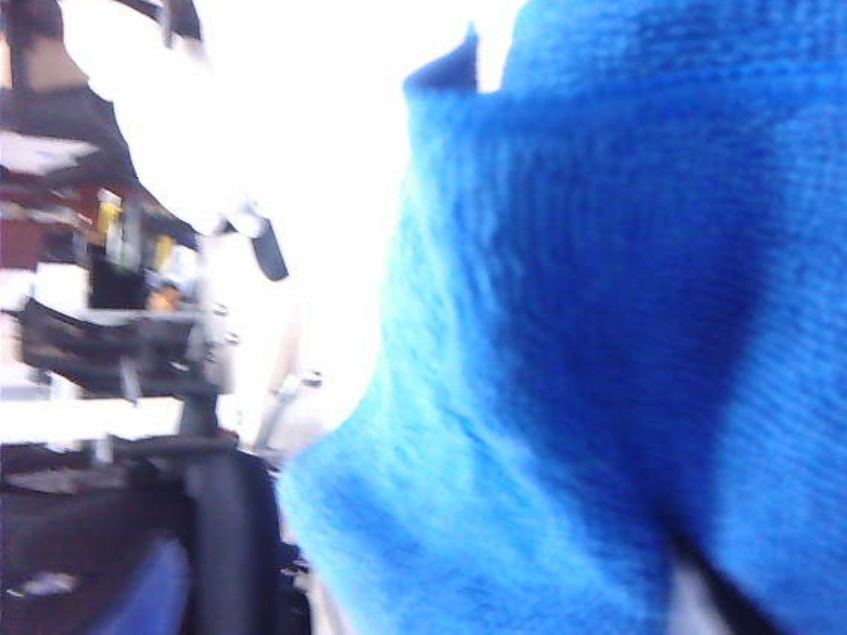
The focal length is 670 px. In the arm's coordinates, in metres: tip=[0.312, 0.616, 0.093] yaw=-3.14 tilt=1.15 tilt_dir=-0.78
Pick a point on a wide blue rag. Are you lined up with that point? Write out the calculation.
Wide blue rag: pixel (670, 296)
Going straight down, the gripper lands at: (558, 523)
Offset right in the image: about 0.020 m
Offset up in the image: about 0.035 m
Image right, in the arm's axes = (cos(yaw), sin(yaw)) = (cos(-3.14), sin(-3.14)) = (-1.000, -0.002)
Image up, in the arm's axes = (-sin(yaw), cos(yaw)) = (0.002, -1.000)
Move = offset right * image right + offset up * image up = 0.020 * (-1.000, -0.002) + 0.035 * (0.002, -1.000) = (-0.020, -0.035) m
Goal = tip + move = (0.312, 0.616) + (-0.020, -0.035) = (0.292, 0.581) m
Distance to move = sqrt((-0.020)^2 + (-0.035)^2) = 0.040 m
Lined up (within 0.02 m)? 0.040 >= 0.02, so no
